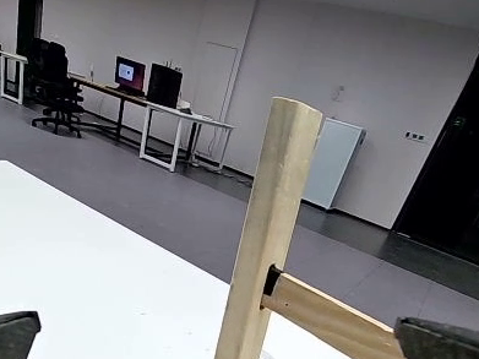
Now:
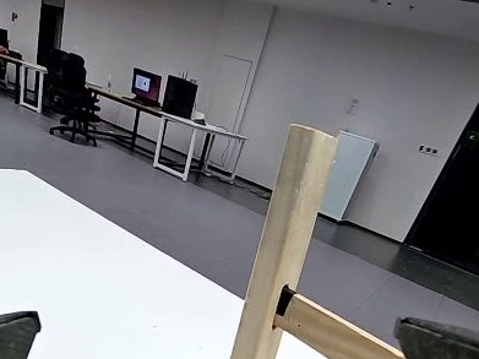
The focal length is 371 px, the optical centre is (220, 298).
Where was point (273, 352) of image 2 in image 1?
[262, 333]
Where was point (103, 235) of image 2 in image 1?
[88, 225]
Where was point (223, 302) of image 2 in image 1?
[213, 290]
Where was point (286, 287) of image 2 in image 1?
[272, 266]
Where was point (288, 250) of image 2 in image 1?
[274, 228]
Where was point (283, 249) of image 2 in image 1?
[269, 226]
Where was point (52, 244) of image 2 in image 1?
[35, 234]
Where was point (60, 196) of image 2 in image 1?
[43, 186]
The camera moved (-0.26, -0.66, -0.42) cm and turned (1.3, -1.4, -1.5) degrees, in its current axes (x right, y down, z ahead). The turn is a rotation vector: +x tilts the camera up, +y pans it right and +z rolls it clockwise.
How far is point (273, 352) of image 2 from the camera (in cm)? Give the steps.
Match in image 1: (262, 333)
Lens distortion: small
With the camera's turn undone = (262, 333) rotated by (-1.3, 1.4, 1.5) degrees = (270, 343)
Disparity in y = 343 - 352 = -9 px, too small to triangulate
Depth by eye ~ 24.8 cm
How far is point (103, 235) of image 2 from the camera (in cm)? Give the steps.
Match in image 1: (88, 225)
Lens distortion: small
With the camera's turn undone = (88, 225) rotated by (-1.3, 1.4, 1.5) degrees = (100, 231)
Disparity in y = 231 - 235 = -4 px, too small to triangulate
Depth by eye ~ 59.4 cm
